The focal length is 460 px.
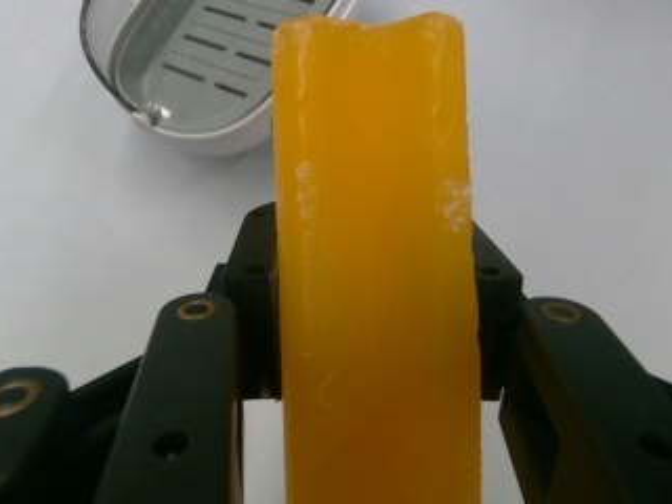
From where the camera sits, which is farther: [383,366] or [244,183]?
[244,183]

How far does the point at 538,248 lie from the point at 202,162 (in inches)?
6.40

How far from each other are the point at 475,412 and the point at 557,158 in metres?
0.177

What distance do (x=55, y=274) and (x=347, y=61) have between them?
0.191 m

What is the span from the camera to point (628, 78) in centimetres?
22.6

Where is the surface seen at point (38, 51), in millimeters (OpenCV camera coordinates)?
(-154, -104, 230)

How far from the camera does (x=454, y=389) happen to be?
7.7 cm

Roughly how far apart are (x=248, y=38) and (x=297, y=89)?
12.1 centimetres

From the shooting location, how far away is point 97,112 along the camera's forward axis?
8.81 inches

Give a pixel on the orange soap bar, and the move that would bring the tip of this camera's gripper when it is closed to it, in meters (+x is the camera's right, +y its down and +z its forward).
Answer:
(372, 261), offset (0.004, 0.006, -0.031)

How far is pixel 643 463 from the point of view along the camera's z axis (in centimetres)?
4.9

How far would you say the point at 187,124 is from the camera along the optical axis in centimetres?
17.2

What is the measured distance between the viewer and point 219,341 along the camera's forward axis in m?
0.068

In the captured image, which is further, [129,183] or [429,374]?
[129,183]

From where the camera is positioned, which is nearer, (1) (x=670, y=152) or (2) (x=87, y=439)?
(2) (x=87, y=439)

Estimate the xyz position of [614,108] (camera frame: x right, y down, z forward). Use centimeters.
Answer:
(13.5, -7.0, 22.3)

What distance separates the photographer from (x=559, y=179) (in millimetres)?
216

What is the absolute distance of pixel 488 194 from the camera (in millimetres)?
214

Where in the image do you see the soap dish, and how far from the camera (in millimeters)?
(194,80), 176 millimeters
